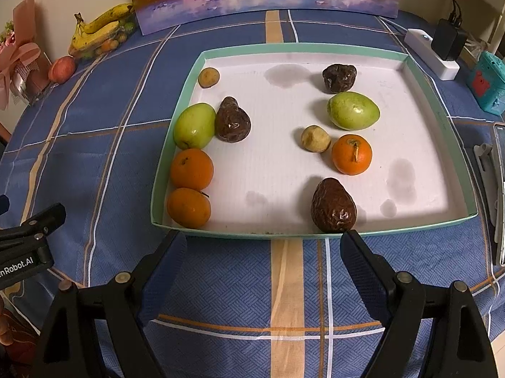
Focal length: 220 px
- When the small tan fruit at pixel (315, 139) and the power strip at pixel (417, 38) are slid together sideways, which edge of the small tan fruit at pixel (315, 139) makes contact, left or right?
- right
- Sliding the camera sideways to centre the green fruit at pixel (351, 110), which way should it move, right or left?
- right
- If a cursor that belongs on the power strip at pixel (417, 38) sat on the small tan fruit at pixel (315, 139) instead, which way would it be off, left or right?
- left
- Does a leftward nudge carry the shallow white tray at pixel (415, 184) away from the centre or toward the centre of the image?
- toward the centre
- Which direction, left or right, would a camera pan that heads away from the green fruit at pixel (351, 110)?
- left
